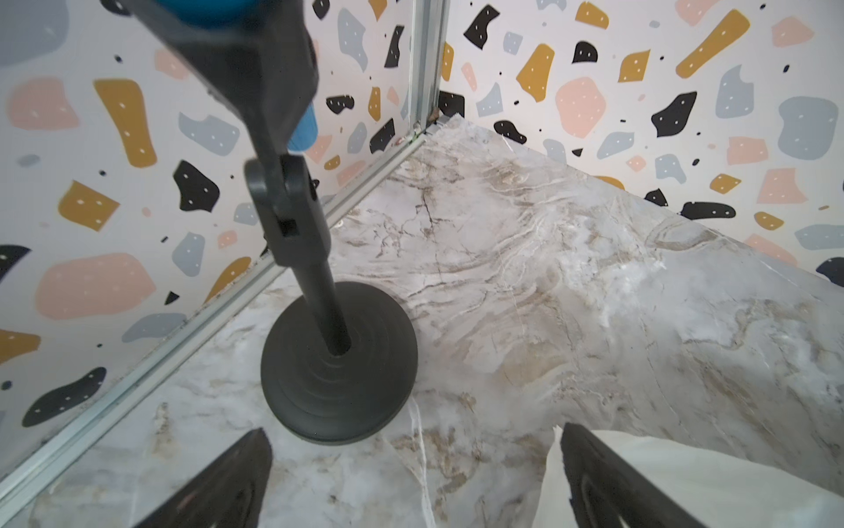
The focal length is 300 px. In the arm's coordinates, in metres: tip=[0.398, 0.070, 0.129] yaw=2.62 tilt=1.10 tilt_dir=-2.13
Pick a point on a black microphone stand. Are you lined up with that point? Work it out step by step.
Black microphone stand: at (339, 379)
Where the gripper would land if lowered vertically: (398, 481)
Gap right in the image ≈ -0.043 m
Gap up in the image ≈ 0.053 m
Image right, in the arm's axes = (cos(yaw), sin(yaw)) = (cos(2.62), sin(2.62)) = (-0.867, 0.498)
Image up, in the arm's axes = (-sin(yaw), cos(yaw)) = (-0.498, -0.867)
Move = gap right × image right + gap up × image up = -0.043 × (-0.867, 0.498) + 0.053 × (-0.498, -0.867) = (0.011, -0.067) m
Target = tip + move = (0.398, 0.070) + (0.011, -0.067) = (0.409, 0.003) m
Distance to move = √(0.011² + (-0.067)²) = 0.068 m
Lined up (within 0.02 m)? 0.068 ≥ 0.02, so no
